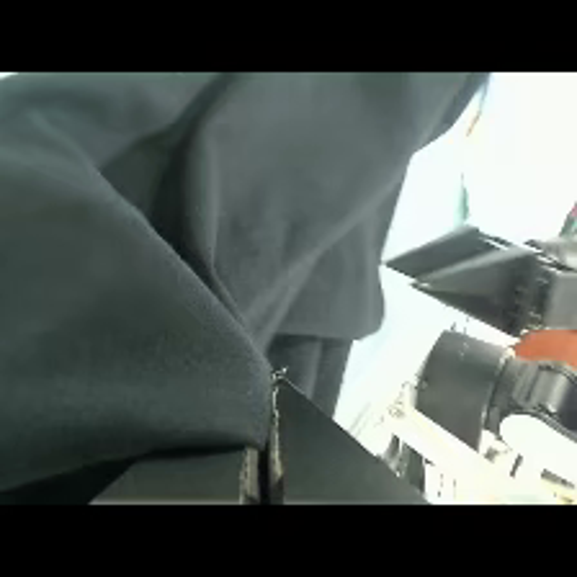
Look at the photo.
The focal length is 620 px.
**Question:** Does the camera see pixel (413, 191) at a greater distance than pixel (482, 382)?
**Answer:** No

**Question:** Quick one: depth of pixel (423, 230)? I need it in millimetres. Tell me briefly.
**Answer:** Around 518 mm.

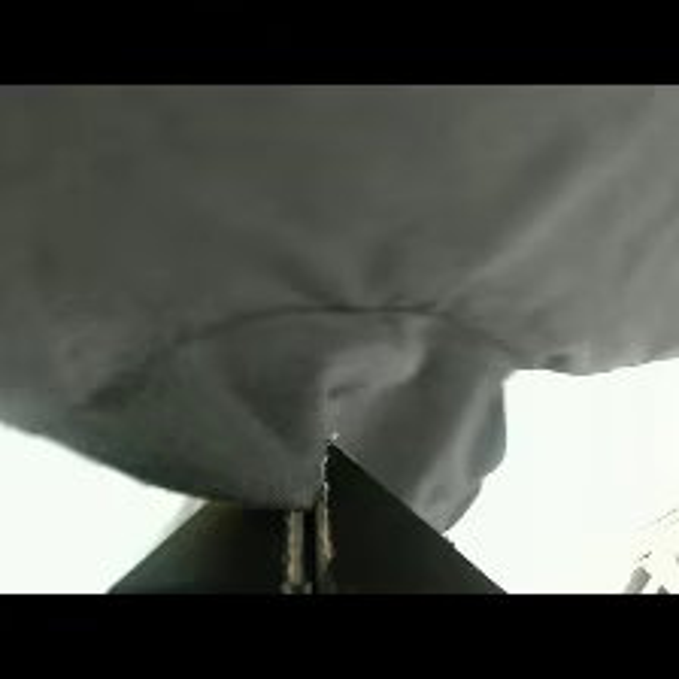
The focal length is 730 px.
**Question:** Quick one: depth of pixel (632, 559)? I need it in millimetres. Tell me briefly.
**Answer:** Around 530 mm.

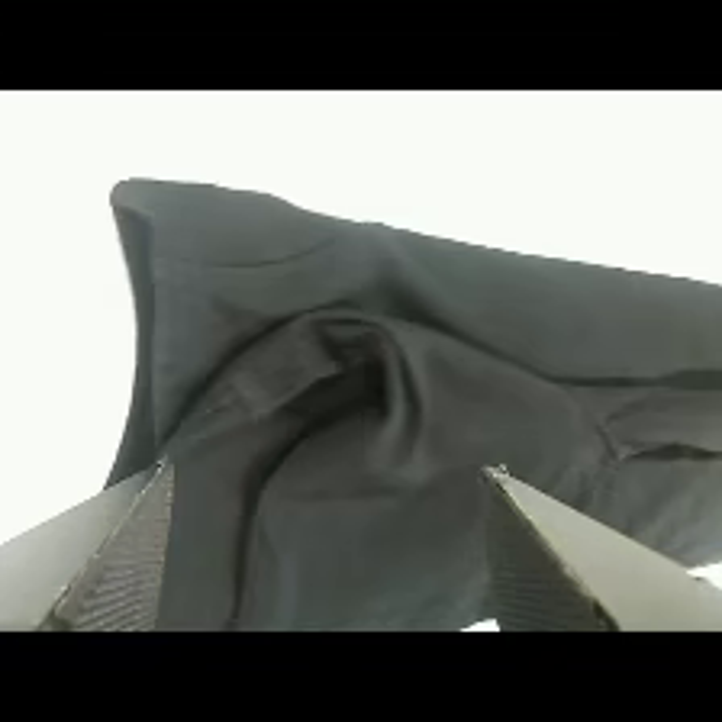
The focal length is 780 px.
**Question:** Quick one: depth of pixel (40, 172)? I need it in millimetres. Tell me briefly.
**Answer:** Around 216 mm.

